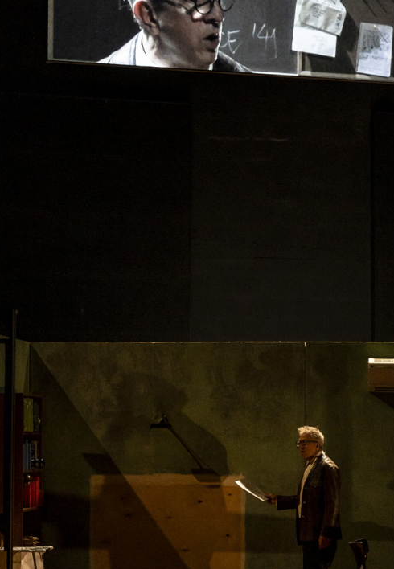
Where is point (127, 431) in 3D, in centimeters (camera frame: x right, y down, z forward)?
(-60, 127, 957)

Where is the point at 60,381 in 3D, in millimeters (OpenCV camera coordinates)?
(-1176, 837, 9640)

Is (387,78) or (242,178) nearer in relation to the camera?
(387,78)

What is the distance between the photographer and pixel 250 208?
10.0 m

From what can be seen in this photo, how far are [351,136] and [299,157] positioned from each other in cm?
55

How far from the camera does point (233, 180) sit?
10034mm

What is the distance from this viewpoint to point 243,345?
960 centimetres

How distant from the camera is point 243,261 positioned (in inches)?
394

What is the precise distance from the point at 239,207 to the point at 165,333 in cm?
131

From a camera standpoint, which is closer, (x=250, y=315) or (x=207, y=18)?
(x=207, y=18)

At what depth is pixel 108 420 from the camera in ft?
31.5

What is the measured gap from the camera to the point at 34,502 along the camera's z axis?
9215 millimetres

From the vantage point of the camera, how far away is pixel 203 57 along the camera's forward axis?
7264 millimetres

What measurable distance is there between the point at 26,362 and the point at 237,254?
2.11 meters

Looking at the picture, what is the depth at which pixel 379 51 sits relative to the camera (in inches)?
285

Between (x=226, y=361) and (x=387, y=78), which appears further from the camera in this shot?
(x=226, y=361)

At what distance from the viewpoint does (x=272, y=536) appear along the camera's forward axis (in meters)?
9.39

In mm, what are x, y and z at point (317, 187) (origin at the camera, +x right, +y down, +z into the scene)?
(1098, -885, 10106)

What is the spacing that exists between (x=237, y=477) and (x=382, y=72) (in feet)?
12.7

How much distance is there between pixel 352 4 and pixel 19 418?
4.00 m

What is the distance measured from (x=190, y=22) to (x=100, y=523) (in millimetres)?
4418
